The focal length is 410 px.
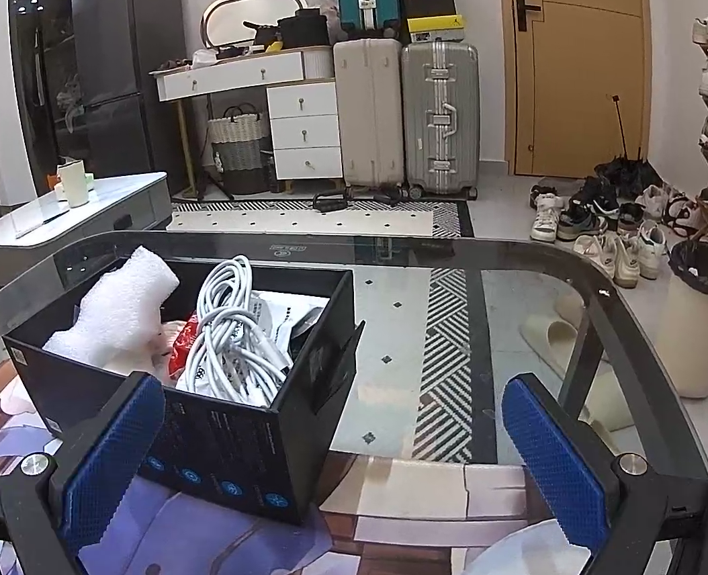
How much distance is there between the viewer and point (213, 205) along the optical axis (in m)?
2.03

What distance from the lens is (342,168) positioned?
1.91 m

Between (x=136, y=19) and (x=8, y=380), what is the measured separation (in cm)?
223.3

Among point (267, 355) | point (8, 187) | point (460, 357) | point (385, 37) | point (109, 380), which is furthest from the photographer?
point (8, 187)

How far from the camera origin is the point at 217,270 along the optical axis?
230 millimetres

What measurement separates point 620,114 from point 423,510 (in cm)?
247.3

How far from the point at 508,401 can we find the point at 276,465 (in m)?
0.09

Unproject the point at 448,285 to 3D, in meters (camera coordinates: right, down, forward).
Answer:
(0.278, -0.005, 1.198)

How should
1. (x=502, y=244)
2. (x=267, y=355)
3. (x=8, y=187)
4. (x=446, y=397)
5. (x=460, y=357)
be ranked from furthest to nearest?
(x=8, y=187)
(x=460, y=357)
(x=446, y=397)
(x=502, y=244)
(x=267, y=355)

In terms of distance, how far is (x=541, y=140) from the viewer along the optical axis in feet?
6.73

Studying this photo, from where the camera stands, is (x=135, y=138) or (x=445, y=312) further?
(x=135, y=138)

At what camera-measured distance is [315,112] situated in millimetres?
1795

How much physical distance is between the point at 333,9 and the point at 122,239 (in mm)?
1729

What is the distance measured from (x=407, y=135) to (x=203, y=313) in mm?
1735

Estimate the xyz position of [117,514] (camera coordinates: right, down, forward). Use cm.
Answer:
(-11.7, 11.7, 16.0)

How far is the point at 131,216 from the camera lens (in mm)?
1078

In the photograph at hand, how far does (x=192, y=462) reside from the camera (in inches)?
6.07

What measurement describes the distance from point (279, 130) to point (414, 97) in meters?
0.67

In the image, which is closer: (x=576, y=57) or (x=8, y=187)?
(x=576, y=57)

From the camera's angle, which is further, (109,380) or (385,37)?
(385,37)

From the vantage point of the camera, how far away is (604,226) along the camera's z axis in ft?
4.57

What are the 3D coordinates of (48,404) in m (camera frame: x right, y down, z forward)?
(-0.168, 0.069, 0.177)

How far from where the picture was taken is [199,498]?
6.82 inches
